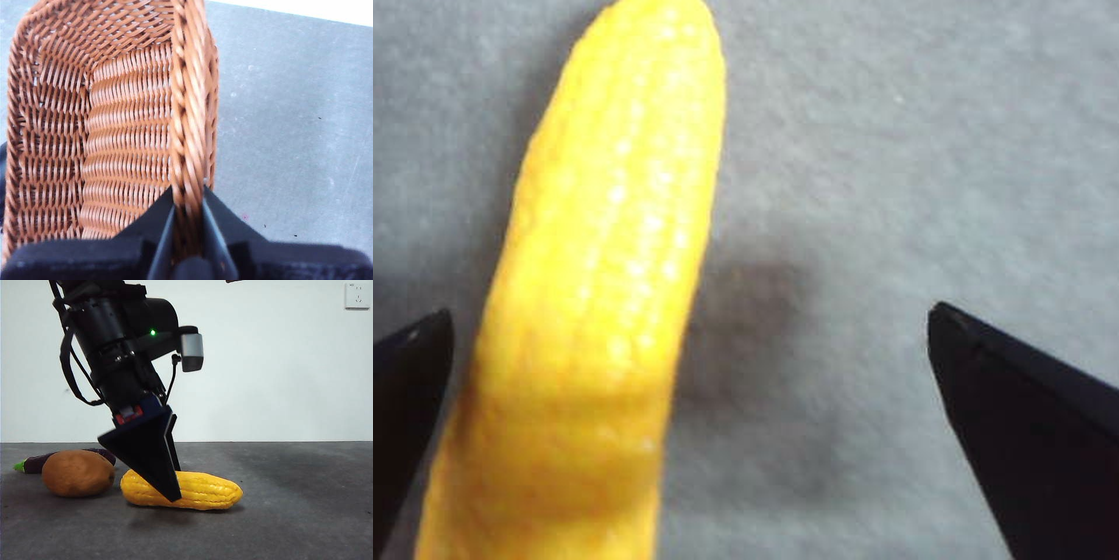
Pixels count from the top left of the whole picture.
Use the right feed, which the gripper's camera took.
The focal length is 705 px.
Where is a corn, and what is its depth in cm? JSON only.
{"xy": [605, 297], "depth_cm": 12.7}
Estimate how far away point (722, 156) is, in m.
0.168
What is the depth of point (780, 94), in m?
0.170
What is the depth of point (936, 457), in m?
0.164
